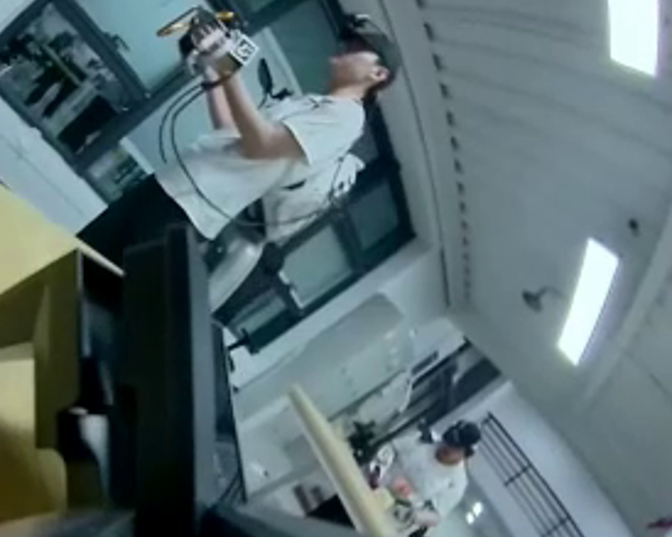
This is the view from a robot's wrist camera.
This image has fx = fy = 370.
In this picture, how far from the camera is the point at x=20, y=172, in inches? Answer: It's roughly 59.8 inches from the lens.
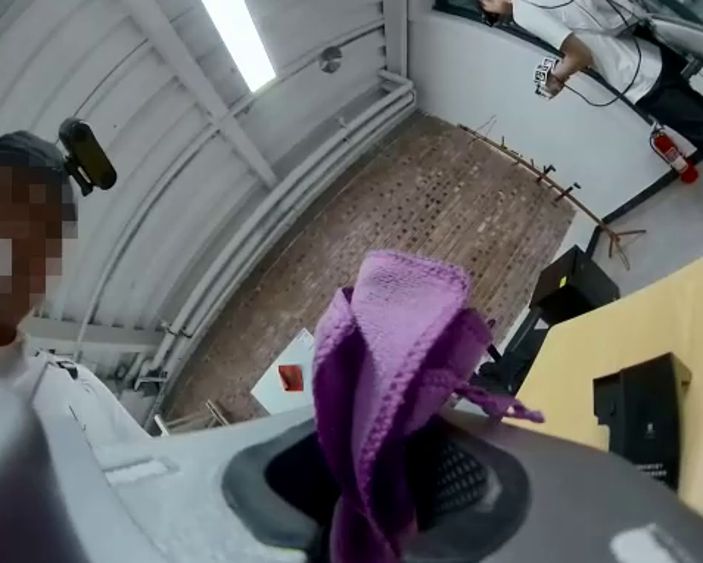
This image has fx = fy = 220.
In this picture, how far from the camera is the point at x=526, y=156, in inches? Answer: It's roughly 66.0 inches from the lens.
